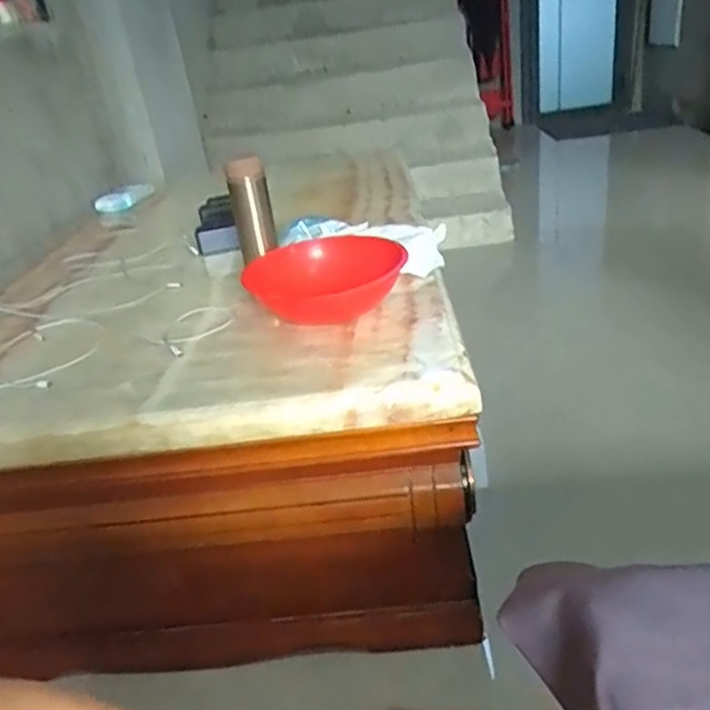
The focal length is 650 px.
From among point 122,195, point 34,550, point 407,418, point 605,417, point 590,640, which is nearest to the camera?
point 590,640

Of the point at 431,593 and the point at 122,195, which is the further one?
the point at 122,195

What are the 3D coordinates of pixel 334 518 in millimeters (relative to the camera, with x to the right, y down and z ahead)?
(-28, 227, 907)

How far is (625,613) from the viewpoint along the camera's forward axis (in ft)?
1.390

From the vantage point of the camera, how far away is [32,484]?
880 mm

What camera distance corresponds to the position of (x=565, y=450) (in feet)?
4.718

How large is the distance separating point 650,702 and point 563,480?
109.3 cm

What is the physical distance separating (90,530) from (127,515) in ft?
0.219

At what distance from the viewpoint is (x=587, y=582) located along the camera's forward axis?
0.448 metres

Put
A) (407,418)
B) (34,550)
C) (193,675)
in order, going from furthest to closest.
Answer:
1. (193,675)
2. (34,550)
3. (407,418)

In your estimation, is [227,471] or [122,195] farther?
[122,195]

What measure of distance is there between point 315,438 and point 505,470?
0.775 m

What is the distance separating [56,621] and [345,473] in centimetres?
52.8

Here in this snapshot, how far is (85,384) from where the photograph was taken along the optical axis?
94.2 centimetres

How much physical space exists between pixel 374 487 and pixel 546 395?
2.391 feet

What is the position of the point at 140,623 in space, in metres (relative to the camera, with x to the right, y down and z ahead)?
(-0.336, 0.421, 1.021)

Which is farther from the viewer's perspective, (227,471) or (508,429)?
(508,429)

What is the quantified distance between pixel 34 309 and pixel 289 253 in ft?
1.974

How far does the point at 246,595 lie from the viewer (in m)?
1.006

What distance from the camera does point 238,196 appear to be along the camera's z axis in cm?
110.6

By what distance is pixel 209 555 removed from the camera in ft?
3.104

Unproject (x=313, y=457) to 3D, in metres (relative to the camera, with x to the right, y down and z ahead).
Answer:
(-0.054, 0.134, 0.850)

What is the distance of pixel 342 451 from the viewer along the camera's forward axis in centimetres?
84.4
